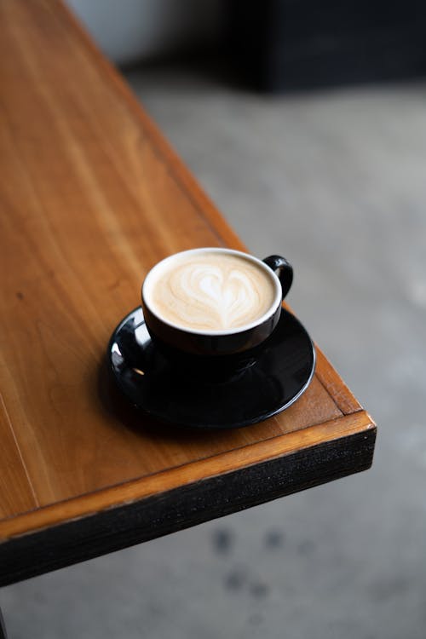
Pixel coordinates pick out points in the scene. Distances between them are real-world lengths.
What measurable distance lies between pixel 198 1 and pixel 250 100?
18.5 inches

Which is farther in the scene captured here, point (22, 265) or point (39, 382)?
point (22, 265)

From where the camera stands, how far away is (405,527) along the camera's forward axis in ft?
3.69

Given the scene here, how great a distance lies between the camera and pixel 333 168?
2.04 m

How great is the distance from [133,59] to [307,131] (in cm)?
78

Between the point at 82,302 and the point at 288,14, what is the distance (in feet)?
5.90

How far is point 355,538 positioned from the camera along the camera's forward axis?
111cm

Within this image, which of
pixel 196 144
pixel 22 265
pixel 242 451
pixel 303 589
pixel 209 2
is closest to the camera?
pixel 242 451

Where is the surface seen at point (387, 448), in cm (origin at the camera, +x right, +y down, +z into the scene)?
(31, 23, 125)

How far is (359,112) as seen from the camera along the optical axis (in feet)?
7.57

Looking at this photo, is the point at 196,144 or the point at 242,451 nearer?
the point at 242,451

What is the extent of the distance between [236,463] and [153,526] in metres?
0.08

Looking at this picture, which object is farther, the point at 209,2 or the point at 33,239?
the point at 209,2

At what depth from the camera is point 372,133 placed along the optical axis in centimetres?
220

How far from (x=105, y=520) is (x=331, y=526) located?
0.69 meters

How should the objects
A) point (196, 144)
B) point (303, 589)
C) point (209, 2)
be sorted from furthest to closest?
point (209, 2), point (196, 144), point (303, 589)

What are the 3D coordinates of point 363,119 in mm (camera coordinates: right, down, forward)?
(492, -654, 2268)

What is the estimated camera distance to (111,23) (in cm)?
247

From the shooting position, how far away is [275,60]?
2.31 m

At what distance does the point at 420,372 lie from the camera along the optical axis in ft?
4.59

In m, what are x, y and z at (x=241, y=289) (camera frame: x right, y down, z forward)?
(0.02, -0.03, 0.59)

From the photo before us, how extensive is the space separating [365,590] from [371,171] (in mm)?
1314

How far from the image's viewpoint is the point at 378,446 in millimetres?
1254
